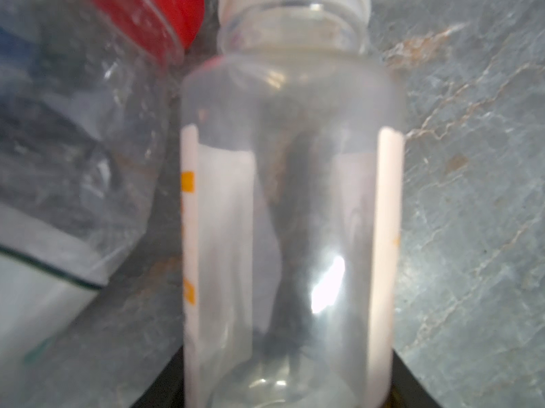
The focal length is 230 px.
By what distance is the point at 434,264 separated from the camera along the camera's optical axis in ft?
0.35

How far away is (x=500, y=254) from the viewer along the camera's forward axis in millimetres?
108

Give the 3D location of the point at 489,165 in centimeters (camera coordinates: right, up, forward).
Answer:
(10.1, 1.7, 10.4)

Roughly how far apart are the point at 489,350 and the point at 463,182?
0.267ft

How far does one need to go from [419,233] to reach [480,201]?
0.108 feet

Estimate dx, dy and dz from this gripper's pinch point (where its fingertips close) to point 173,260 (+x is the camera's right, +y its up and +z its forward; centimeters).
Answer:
(-4.4, 2.7, 0.4)

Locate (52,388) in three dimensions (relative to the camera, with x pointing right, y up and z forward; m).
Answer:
(-0.092, -0.072, 0.101)

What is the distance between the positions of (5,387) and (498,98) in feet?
0.80

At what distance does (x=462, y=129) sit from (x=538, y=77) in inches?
1.71

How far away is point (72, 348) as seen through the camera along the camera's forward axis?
0.327 feet

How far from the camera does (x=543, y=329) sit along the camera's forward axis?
0.373ft

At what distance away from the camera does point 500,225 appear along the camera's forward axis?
0.11 meters

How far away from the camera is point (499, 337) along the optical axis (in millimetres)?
113

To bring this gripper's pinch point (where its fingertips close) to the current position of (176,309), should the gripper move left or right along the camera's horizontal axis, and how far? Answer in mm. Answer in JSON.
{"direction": "left", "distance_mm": 43}

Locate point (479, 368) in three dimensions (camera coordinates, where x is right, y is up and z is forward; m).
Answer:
(0.104, -0.078, 0.113)

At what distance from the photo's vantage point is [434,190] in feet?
0.34

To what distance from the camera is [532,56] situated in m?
0.10

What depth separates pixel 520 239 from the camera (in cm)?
10.8

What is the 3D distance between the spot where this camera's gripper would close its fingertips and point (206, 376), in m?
0.04

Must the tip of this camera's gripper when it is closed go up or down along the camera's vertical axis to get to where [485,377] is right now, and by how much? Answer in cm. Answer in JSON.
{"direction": "down", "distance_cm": 3.3}

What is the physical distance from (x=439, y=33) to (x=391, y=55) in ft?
0.08

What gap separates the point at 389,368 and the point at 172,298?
8.4 centimetres
